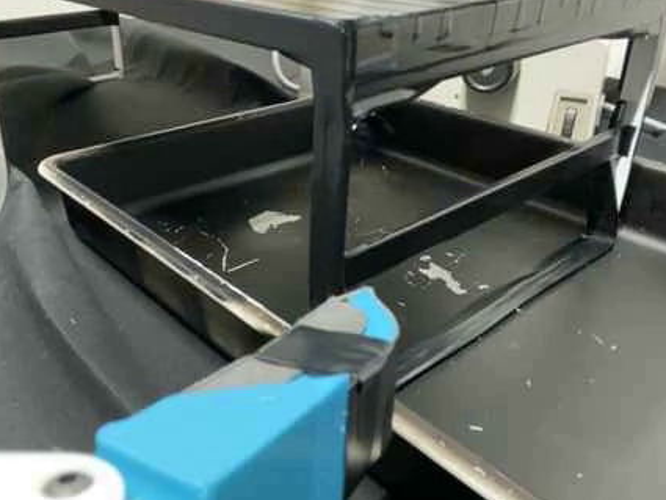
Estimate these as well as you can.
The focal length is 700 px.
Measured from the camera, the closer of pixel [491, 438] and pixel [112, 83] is pixel [491, 438].
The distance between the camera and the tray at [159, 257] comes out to 0.309 metres.
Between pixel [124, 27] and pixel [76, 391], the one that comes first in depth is pixel [76, 391].
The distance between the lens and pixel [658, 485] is 0.254 metres.
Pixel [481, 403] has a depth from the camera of 0.286 metres.
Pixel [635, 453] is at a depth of 0.266 metres.
